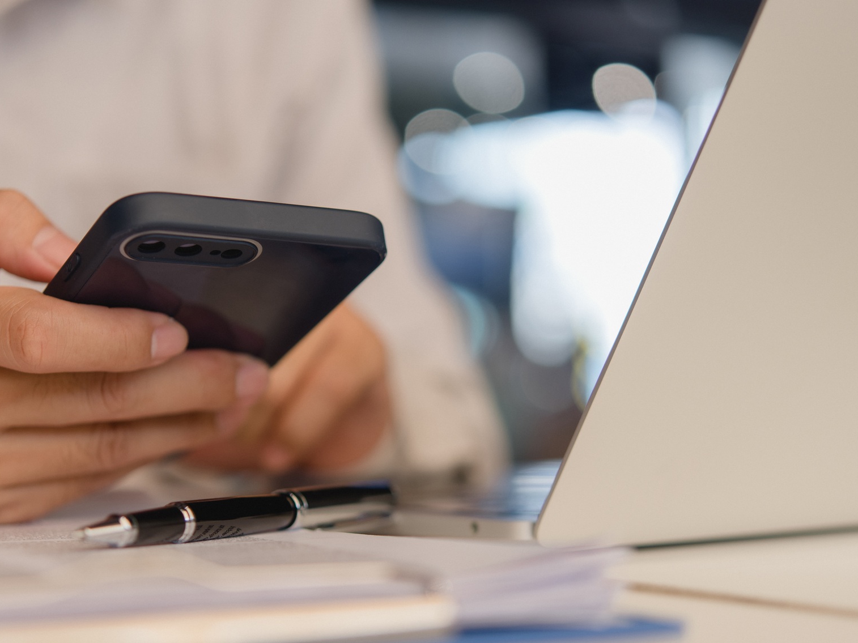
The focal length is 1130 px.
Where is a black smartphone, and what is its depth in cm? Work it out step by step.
Pixel: (224, 266)
Edge pixels: (64, 263), (377, 266)
Apparent size = √((377 − 64)² + (266 − 263)²) = 313 px
True size ≈ 9.1 cm
Distance = focal length × true size ÷ apparent size = 1130 × 9.1 ÷ 313 = 32.9 cm
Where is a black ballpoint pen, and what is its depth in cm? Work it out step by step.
Pixel: (245, 515)
Edge pixels: (81, 533), (392, 497)
Apparent size = √((392 − 81)² + (533 − 497)²) = 313 px
True size ≈ 9.2 cm
Distance = focal length × true size ÷ apparent size = 1130 × 9.2 ÷ 313 = 33.2 cm
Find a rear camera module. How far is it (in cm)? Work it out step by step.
Pixel: (188, 249)
Edge pixels: (119, 245), (259, 252)
Apparent size = √((259 − 119)² + (252 − 245)²) = 140 px
True size ≈ 3.9 cm
Distance = focal length × true size ÷ apparent size = 1130 × 3.9 ÷ 140 = 31.5 cm
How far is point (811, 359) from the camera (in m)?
0.33
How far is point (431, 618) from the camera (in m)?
0.24
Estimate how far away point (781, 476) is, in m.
0.35
